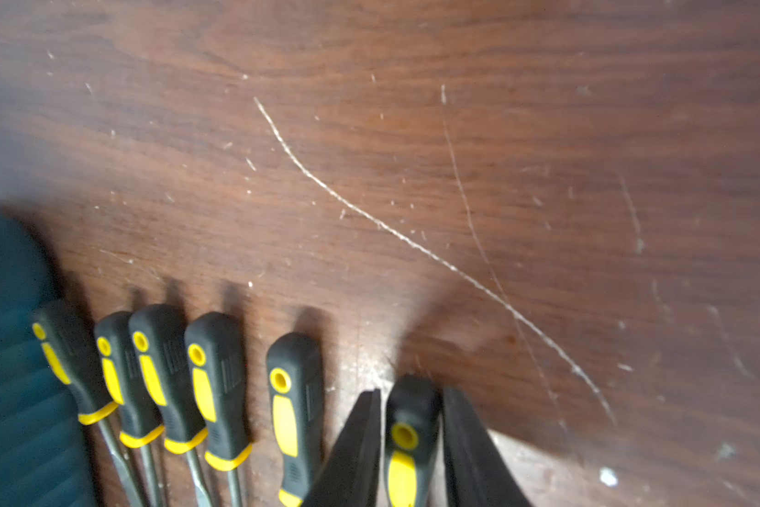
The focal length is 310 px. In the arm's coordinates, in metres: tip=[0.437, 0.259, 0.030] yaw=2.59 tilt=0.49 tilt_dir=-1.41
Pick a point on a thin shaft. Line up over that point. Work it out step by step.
Thin shaft: at (119, 458)
Where the gripper would land: (411, 412)
Error right in the picture ~ -0.170 m
Error up in the picture ~ -0.071 m
Picture right, in the arm's axes = (cos(yaw), sin(yaw)) = (cos(2.59), sin(2.59)) = (-0.852, 0.524)
Picture up, in the arm's axes = (-sin(yaw), cos(yaw)) = (-0.524, -0.852)
Move = error right * picture right + error up * picture up = -0.170 * (-0.852, 0.524) + (-0.071) * (-0.524, -0.852) = (0.182, -0.029) m
New position = tip + move = (0.437, 0.259) + (0.182, -0.029) = (0.619, 0.230) m
Length of the move = sqrt(0.182**2 + (-0.029)**2) = 0.184 m
Lined up before moving (within 0.02 m)? 0.184 >= 0.02, so no
